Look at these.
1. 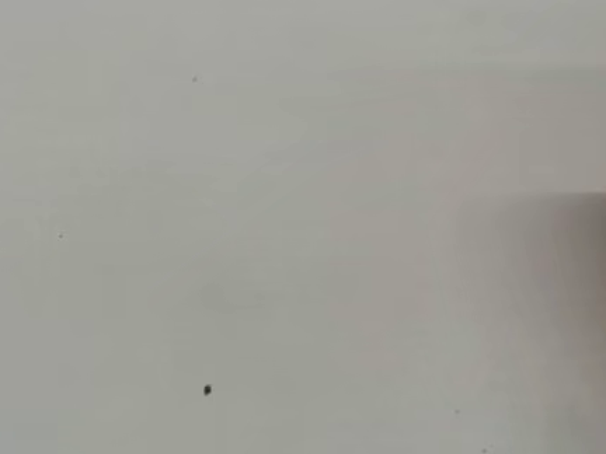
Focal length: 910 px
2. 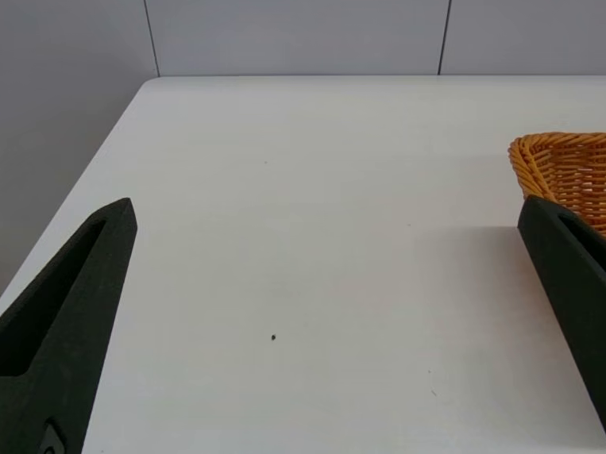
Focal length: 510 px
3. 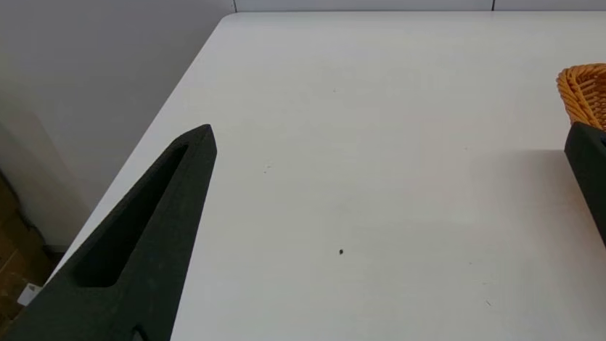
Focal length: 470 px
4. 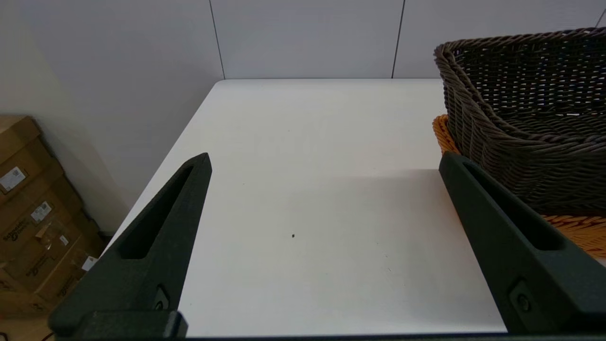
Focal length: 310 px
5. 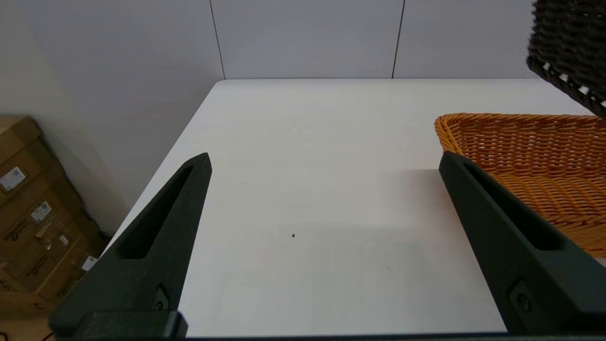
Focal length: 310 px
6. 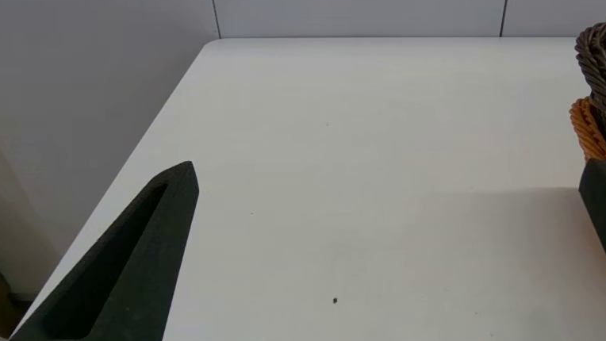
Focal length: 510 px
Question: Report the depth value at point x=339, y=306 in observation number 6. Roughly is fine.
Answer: 0.36 m

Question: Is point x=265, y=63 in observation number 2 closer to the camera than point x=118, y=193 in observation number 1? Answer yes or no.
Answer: No

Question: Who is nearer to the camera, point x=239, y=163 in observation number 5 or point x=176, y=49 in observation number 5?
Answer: Point x=239, y=163 in observation number 5

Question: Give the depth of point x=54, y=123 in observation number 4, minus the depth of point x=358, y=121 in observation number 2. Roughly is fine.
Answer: 0.26 m

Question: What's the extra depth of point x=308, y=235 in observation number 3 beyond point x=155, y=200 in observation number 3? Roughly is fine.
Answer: 0.28 m

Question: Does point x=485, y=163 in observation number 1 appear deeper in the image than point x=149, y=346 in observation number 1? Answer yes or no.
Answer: Yes

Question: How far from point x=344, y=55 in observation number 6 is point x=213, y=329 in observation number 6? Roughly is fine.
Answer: 0.45 m

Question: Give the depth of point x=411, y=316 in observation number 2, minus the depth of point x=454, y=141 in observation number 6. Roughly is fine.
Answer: -0.13 m

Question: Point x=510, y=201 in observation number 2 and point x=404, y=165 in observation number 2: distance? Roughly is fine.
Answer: 0.11 m

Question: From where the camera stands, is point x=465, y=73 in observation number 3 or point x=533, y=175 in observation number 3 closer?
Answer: Point x=533, y=175 in observation number 3

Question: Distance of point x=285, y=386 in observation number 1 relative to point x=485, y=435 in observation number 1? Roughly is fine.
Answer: 0.08 m

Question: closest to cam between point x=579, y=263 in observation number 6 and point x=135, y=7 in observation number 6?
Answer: Point x=579, y=263 in observation number 6

